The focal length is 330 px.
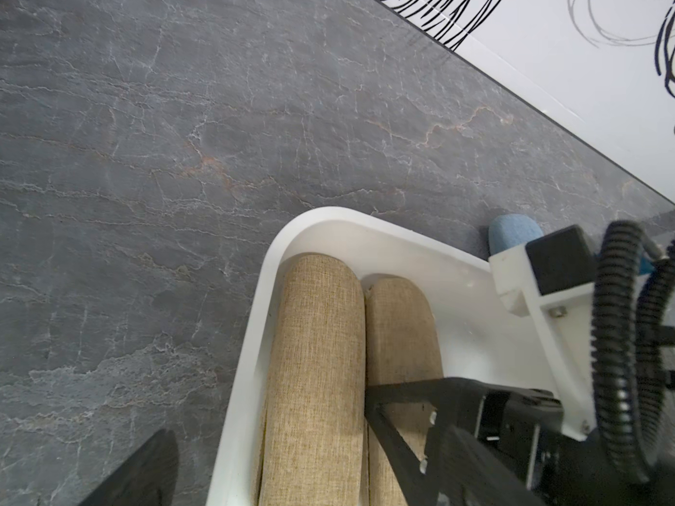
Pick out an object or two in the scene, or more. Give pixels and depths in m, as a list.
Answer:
- table [76, 214]: 0.190 m

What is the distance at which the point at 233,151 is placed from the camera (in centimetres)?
25.5

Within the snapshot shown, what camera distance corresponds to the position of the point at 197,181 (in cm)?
23.3

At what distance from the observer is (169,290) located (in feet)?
0.667

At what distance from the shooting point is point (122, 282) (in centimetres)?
19.2

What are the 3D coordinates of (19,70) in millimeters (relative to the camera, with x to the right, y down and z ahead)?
(-209, -112, 198)

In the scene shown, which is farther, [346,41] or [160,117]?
[346,41]

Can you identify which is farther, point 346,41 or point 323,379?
point 346,41

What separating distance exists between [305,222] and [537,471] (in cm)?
14.2

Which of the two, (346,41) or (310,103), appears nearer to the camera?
(310,103)

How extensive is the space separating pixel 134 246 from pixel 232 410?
0.412 ft

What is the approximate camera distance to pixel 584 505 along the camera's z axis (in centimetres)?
11.7

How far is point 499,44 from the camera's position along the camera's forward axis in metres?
0.486

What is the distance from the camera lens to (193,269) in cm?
21.5

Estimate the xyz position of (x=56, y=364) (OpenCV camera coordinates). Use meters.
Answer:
(-0.154, 0.057, 0.166)

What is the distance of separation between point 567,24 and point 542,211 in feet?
0.780

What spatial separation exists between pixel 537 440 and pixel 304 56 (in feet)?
1.099

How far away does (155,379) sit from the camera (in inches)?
7.32
